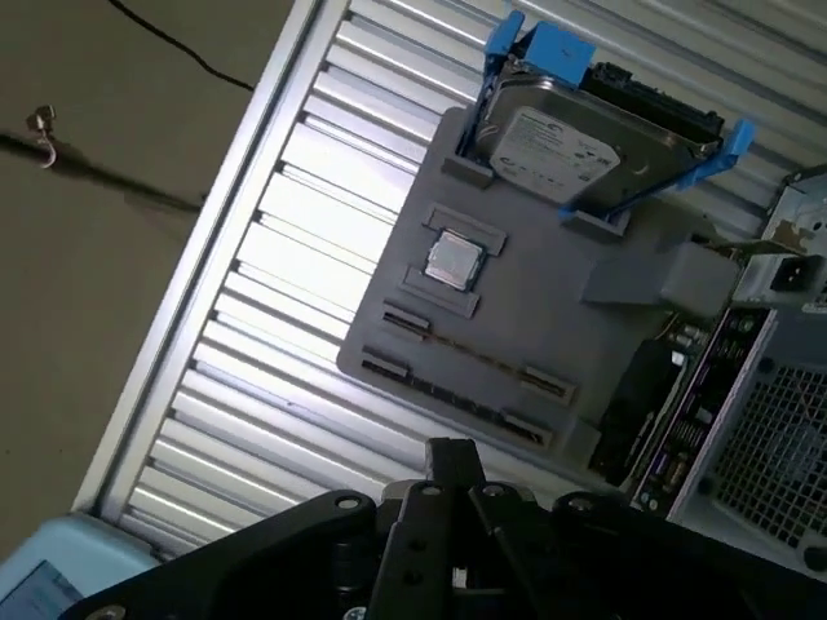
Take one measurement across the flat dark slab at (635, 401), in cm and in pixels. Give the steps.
Real size ≈ 9.2 cm
Endpoints: (599, 473), (667, 341)
Size in the image = √((667 − 599)² + (473 − 341)²) = 148 px
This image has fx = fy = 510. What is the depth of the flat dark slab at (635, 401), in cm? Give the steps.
Distance = focal length × real size / size in the image = 510 × 9.2 / 148 = 31.7 cm
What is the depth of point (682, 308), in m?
0.23
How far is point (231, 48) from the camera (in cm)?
112.5
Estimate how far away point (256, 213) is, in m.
0.37
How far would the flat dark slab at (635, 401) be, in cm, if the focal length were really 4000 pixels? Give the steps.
Distance = focal length × real size / size in the image = 4000 × 9.2 / 148 = 248.6 cm
